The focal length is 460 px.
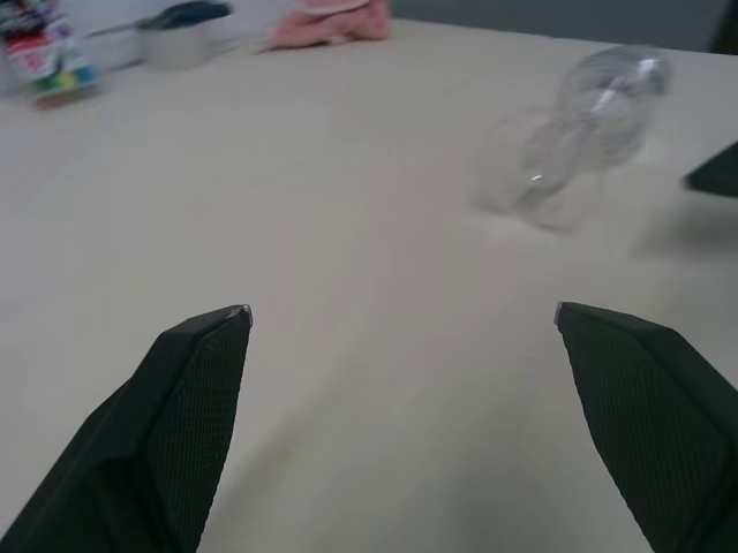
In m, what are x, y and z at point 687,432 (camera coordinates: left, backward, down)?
(-0.044, -0.063, 0.022)

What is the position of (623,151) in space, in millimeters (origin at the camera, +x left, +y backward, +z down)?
(-170, -305, -85)

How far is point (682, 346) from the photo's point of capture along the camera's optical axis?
0.236 feet

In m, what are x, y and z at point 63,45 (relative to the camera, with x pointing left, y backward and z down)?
(0.319, -0.467, -0.241)

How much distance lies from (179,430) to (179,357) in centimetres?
1.1

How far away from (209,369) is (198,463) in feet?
0.049

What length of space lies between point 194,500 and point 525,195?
0.262 metres

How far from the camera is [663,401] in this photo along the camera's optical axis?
6.8 centimetres

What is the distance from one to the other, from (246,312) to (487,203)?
0.213 m

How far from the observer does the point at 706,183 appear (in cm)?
20.1

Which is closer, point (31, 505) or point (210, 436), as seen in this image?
point (31, 505)

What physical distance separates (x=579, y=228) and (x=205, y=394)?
0.238m

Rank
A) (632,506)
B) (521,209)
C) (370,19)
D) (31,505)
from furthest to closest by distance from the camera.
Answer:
(370,19) → (521,209) → (632,506) → (31,505)

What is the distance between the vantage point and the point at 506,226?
26.2 centimetres

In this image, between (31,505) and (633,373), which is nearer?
(31,505)

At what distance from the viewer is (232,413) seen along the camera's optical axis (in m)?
0.088

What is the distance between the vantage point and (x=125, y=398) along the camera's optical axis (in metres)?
0.063

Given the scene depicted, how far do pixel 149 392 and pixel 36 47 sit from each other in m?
0.552

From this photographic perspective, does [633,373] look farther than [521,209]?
No

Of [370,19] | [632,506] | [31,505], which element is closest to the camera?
[31,505]

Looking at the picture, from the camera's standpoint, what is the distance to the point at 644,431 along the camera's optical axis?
72mm

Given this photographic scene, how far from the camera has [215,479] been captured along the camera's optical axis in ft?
0.252

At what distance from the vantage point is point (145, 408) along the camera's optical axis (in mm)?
61
